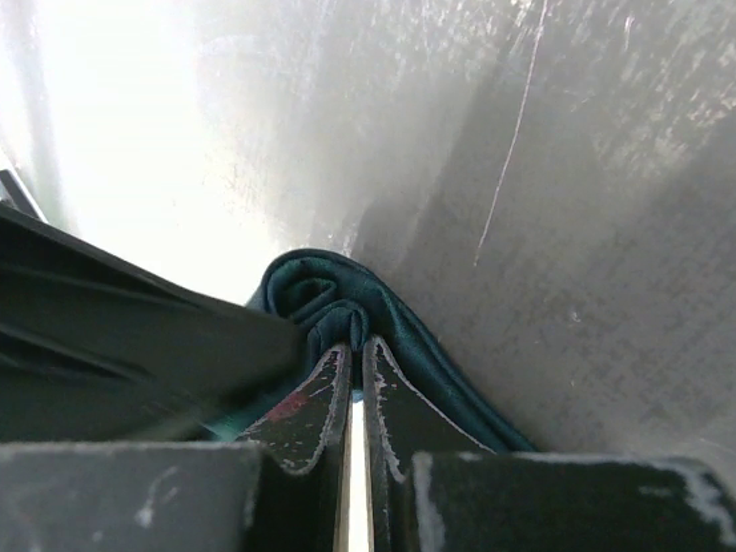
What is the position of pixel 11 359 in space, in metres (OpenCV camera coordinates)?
(-0.062, 0.015, 0.091)

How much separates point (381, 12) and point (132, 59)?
144 millimetres

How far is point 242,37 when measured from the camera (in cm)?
15.4

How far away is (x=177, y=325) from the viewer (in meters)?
0.110

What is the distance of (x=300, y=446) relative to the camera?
75 mm

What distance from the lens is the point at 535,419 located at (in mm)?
120

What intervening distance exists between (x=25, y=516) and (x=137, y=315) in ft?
0.265

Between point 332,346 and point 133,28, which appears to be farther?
point 133,28

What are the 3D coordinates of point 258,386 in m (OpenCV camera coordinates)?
(-0.024, 0.024, 0.115)

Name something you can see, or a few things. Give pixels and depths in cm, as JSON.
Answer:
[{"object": "teal cloth", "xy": [334, 291], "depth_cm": 14.3}]

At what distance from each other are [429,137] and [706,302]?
0.208ft

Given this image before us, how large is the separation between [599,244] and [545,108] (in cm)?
2.7

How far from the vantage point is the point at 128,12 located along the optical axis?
0.666 feet

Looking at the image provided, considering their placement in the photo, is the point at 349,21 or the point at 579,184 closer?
the point at 579,184

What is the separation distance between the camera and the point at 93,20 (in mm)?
230

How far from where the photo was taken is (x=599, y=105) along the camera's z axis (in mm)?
88

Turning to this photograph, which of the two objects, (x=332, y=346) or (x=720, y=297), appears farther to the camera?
(x=332, y=346)

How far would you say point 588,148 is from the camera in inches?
3.60
